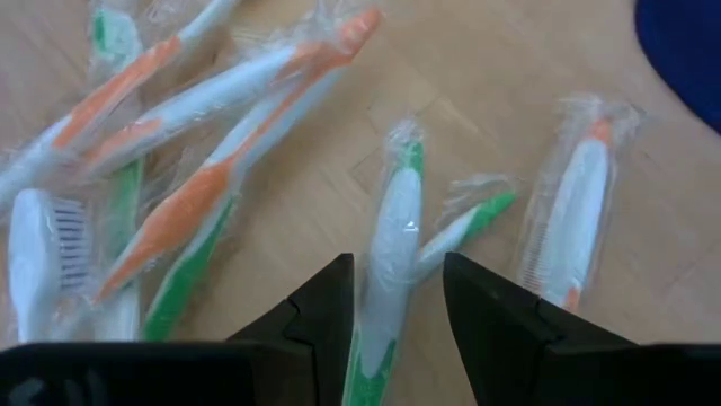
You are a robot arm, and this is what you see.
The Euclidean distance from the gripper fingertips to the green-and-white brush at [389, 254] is 4 millimeters.
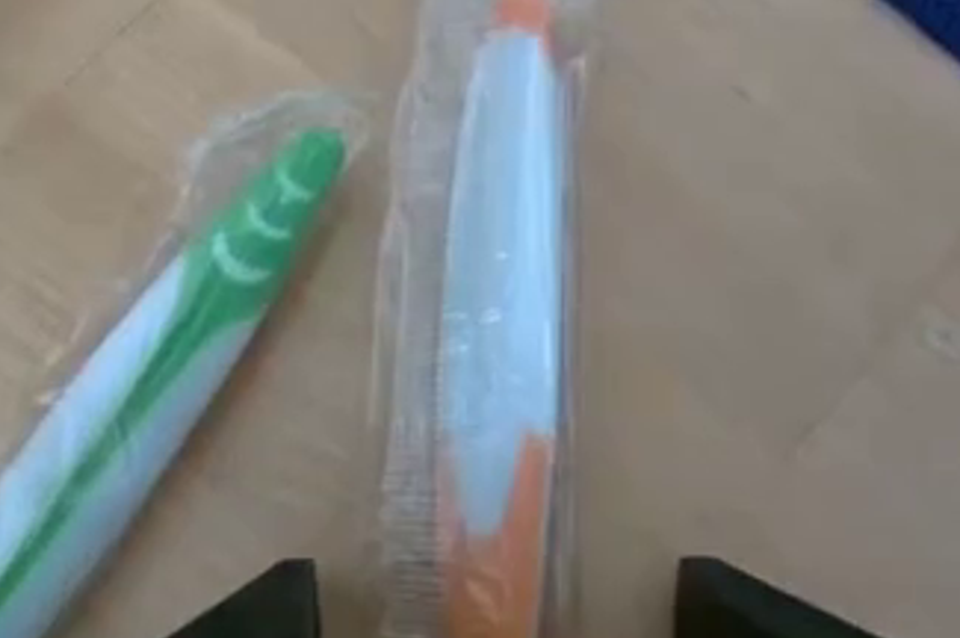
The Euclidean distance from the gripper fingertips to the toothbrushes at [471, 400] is 22 millimeters.
